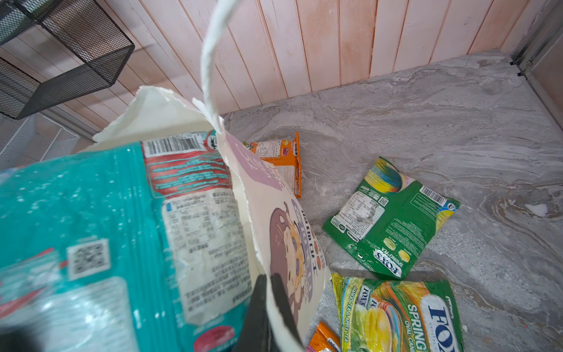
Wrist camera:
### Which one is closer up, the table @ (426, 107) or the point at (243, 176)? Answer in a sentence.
Of the two, the table @ (426, 107) and the point at (243, 176), the one nearest the camera is the point at (243, 176).

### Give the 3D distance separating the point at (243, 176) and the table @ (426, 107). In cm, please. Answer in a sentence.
The distance from the point at (243, 176) to the table @ (426, 107) is 46.9 cm.

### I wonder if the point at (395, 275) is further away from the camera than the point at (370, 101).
nope

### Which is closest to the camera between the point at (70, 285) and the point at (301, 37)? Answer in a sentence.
In the comparison between the point at (70, 285) and the point at (301, 37), the closer to the camera is the point at (70, 285).

